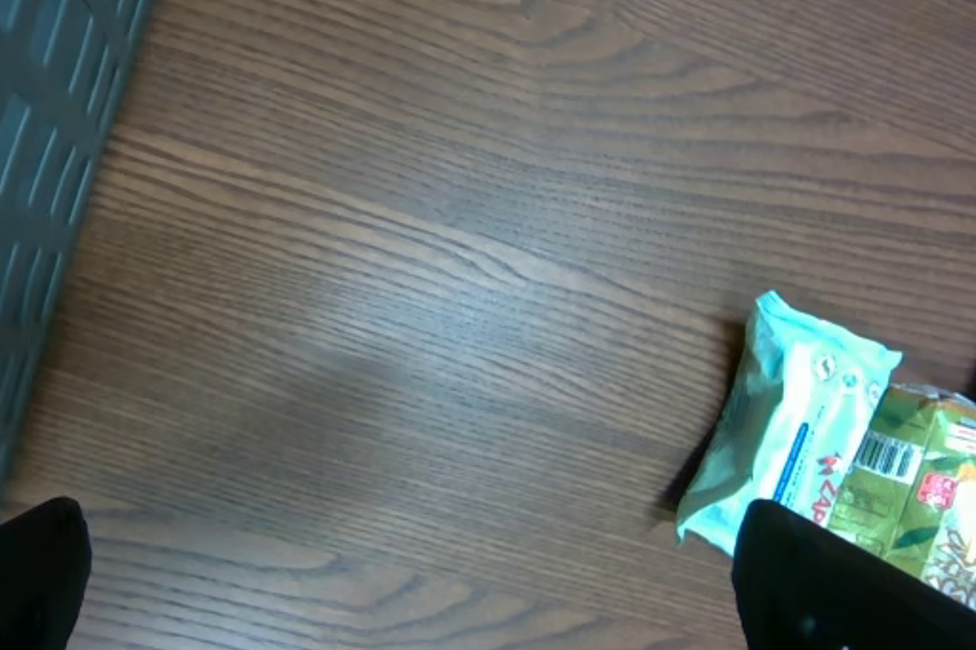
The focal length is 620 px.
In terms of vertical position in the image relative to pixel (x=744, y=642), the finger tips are further up.
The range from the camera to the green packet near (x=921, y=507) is 29.2 cm.
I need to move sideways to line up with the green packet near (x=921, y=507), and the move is 24.8 cm to the right.
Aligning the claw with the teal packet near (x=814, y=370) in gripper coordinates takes 19.0 cm to the right and 7.4 cm down.
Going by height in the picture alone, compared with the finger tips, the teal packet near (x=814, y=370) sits higher.
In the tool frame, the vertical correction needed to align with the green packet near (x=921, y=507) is 13.8 cm down.
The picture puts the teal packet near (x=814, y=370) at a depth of 28.1 cm.
